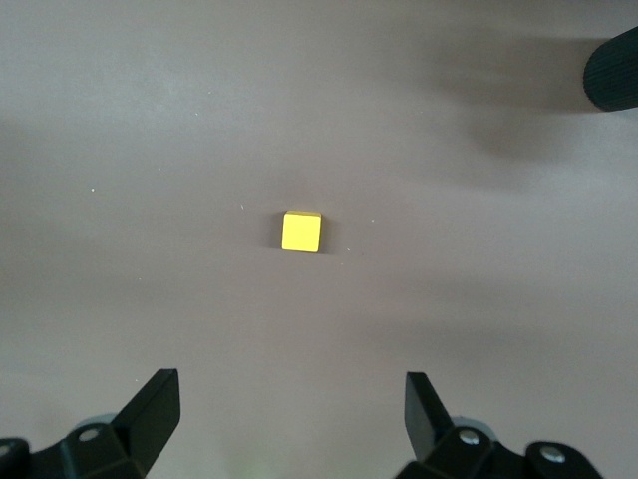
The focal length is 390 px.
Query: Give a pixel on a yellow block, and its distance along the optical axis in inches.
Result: (300, 232), 20.8 inches
